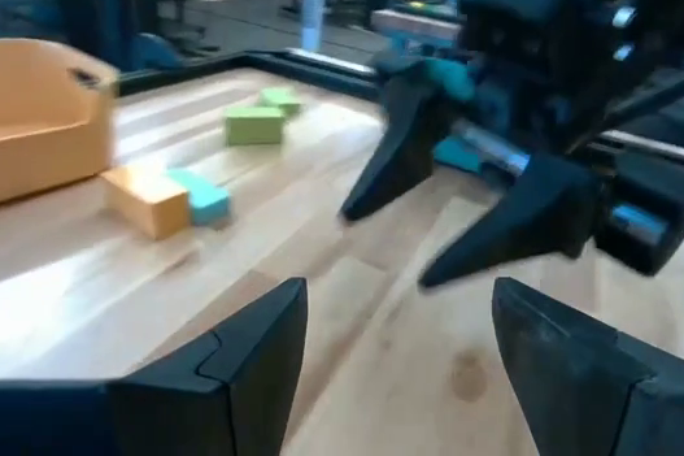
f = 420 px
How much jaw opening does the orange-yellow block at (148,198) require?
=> 4.1 centimeters
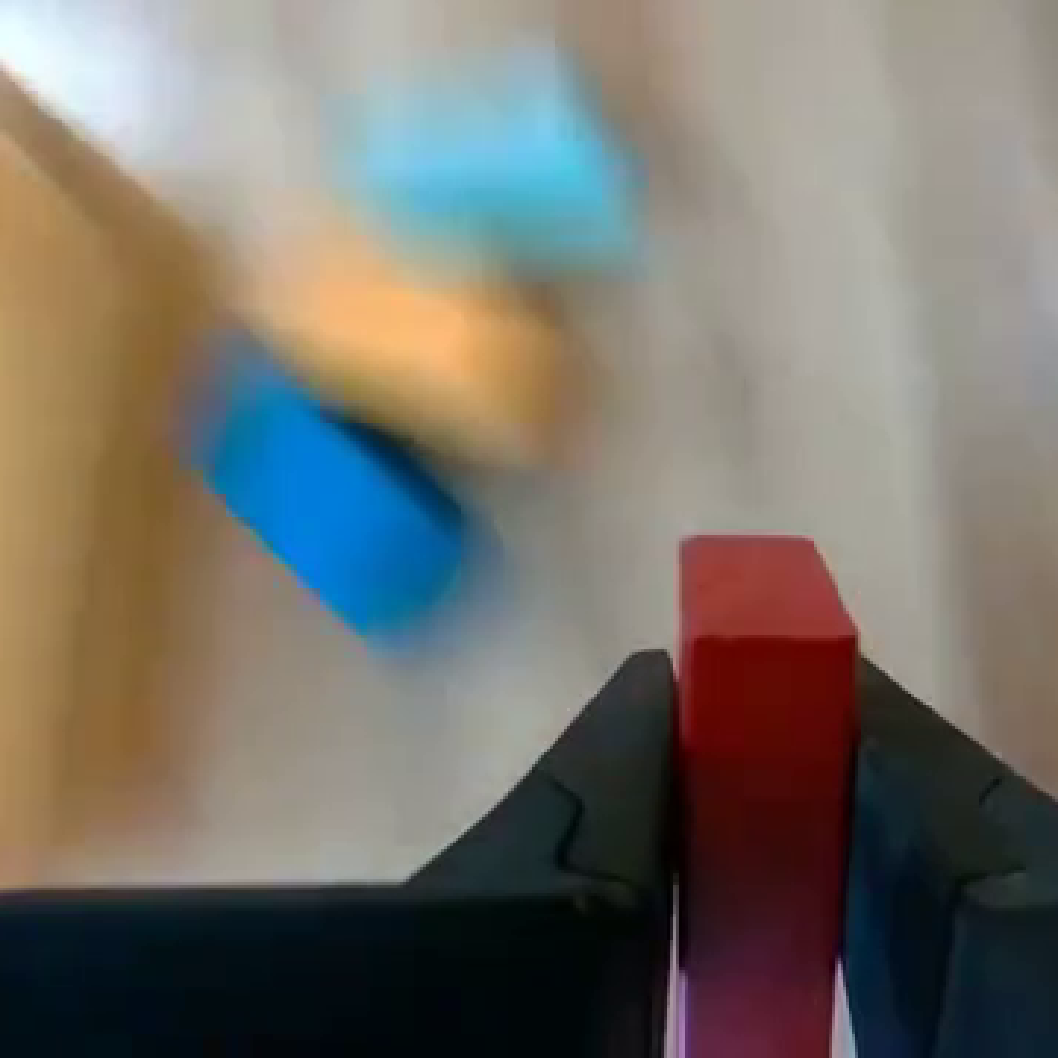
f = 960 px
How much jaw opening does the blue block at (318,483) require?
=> 3.5 centimeters
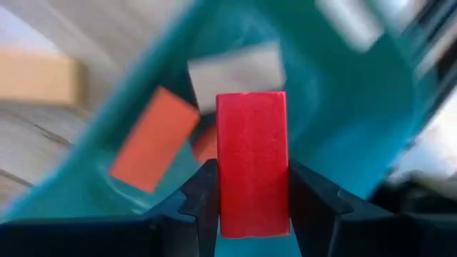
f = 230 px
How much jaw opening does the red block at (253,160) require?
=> 2.8 centimeters
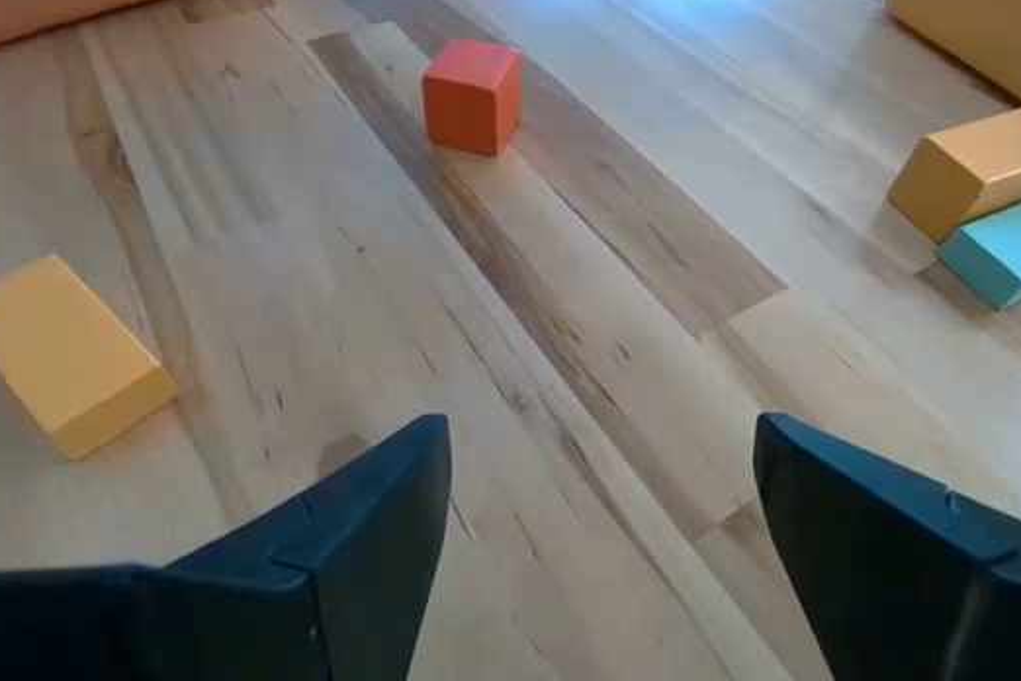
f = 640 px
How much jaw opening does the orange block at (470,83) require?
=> 3.7 centimeters
